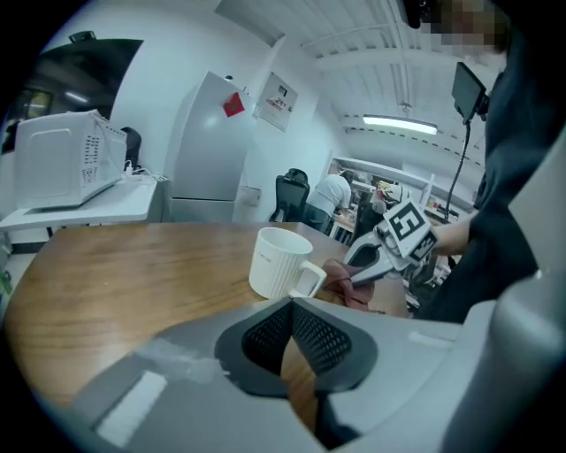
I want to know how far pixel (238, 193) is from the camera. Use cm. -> I'd estimate 143.9 cm.
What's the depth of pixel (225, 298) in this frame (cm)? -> Its depth is about 17.9 cm.
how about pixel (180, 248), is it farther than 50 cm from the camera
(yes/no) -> No.
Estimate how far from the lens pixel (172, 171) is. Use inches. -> It's about 26.1 in away.
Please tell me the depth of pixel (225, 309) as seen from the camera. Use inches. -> Somewhere near 6.4 in.
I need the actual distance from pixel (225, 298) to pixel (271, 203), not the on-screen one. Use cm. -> That's roughly 170.6 cm.
